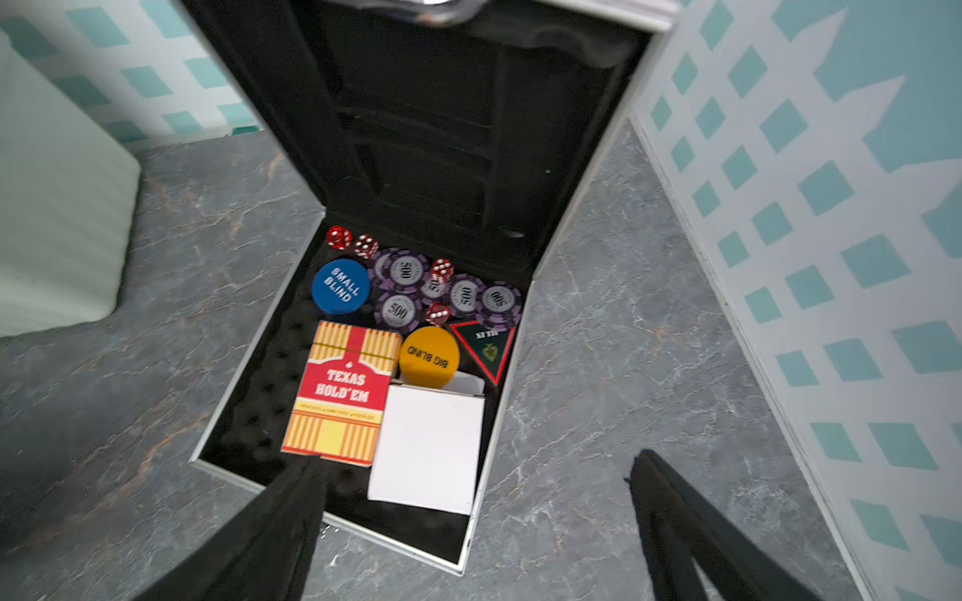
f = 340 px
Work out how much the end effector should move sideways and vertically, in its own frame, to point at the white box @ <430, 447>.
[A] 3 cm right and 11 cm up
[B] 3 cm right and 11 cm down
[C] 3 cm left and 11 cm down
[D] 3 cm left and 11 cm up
C
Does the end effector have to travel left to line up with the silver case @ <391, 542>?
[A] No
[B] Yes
B
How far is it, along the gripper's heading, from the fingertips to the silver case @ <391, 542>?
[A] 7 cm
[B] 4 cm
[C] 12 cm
A
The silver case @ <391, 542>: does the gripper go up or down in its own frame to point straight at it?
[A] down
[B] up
A
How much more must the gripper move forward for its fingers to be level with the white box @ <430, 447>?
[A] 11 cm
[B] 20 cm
A
